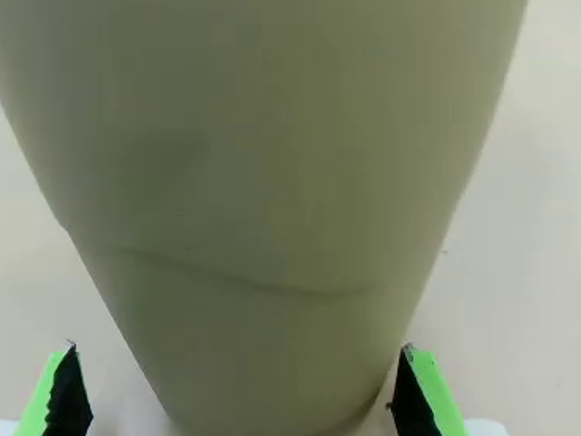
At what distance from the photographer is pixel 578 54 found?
33.3 cm

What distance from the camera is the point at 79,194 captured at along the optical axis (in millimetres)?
73

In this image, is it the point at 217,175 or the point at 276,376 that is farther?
the point at 276,376

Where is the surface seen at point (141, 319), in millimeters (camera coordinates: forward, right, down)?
(97, -26, 18)

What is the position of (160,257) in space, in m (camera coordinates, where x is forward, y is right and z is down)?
(0.078, -0.018, 0.006)

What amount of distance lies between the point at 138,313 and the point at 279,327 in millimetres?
25

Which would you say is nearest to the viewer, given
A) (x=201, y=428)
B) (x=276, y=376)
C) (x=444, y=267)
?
(x=276, y=376)

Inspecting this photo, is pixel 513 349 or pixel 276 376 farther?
pixel 513 349

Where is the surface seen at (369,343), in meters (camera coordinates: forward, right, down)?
(0.106, 0.015, 0.023)

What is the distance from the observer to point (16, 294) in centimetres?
20.8

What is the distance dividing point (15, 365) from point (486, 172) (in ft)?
0.71

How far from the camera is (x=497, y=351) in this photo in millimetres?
193

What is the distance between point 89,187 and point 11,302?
162 millimetres

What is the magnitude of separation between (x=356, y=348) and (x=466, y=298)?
118 mm

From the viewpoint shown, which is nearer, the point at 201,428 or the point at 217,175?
the point at 217,175

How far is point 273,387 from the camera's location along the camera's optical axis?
0.11 m

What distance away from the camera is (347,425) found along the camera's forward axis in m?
0.14

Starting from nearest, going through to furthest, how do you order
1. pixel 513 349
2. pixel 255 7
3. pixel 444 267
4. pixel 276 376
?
1. pixel 255 7
2. pixel 276 376
3. pixel 513 349
4. pixel 444 267

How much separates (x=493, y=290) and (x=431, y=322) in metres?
0.03

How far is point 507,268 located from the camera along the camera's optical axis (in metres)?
0.22

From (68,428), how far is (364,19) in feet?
0.36

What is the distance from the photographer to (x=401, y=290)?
98 millimetres

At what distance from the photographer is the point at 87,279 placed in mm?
213
